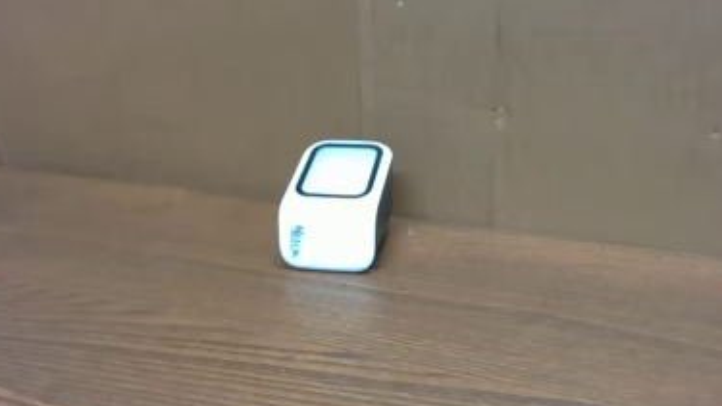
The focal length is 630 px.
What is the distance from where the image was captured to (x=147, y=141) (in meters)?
0.827

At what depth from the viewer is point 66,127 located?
0.886 meters

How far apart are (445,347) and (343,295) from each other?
0.373ft

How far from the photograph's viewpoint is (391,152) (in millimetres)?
673

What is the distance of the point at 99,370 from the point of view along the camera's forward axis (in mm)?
444

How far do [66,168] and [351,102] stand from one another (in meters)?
0.477

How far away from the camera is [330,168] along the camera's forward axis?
59.8cm

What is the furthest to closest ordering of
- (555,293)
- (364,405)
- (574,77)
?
1. (574,77)
2. (555,293)
3. (364,405)

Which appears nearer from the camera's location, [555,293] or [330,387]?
[330,387]

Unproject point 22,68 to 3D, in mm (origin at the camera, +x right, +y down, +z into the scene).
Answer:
(-455, -180, 885)

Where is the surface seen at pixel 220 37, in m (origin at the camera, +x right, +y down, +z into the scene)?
(-0.155, -0.183, 0.721)

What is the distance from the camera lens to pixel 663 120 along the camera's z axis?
54.3 centimetres

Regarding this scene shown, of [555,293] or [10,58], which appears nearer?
[555,293]

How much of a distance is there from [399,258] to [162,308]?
8.44 inches

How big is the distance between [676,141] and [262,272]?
0.392 m

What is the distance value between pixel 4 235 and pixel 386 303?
17.35 inches

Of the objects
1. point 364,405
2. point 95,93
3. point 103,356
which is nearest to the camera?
point 364,405

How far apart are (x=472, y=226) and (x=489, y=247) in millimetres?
55

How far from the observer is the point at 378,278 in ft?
1.819

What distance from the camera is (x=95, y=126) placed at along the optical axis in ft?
2.824

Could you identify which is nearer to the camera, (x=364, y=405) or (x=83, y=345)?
(x=364, y=405)

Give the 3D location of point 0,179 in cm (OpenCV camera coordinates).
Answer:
(-48.5, -3.0, 87.9)

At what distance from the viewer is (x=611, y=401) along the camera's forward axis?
1.247ft
